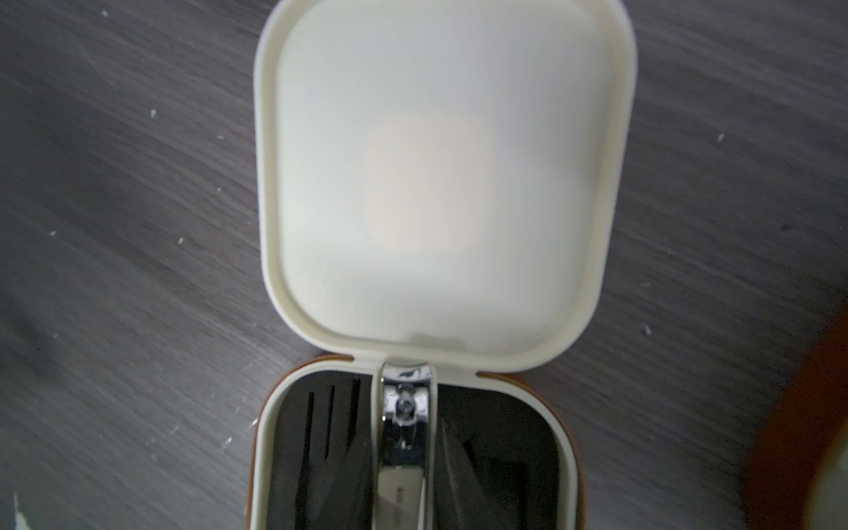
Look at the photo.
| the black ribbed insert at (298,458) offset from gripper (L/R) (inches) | 1.8 to the left |
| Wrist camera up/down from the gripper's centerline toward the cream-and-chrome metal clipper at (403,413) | up |
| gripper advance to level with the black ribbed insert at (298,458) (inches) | 0.3 |
